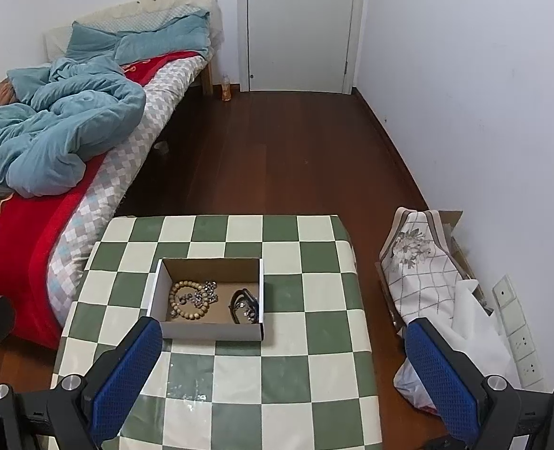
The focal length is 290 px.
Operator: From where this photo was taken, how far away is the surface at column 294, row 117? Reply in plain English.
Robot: The camera is 6.6 feet from the surface at column 294, row 117.
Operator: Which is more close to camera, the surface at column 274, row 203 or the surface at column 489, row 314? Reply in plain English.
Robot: Closer: the surface at column 489, row 314
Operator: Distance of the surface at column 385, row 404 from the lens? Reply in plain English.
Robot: 2.4 feet.
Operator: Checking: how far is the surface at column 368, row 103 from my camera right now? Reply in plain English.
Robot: Depth: 6.6 feet.
